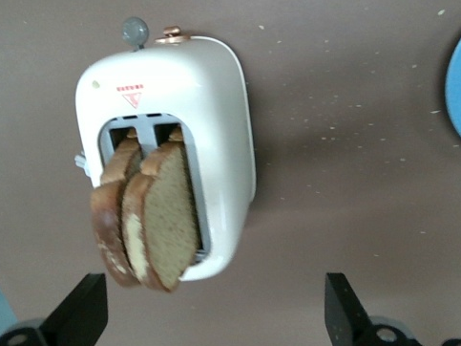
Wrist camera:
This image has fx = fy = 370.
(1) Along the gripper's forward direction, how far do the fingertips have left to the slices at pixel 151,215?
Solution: about 0.109 m
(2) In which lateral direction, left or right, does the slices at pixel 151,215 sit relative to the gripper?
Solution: left
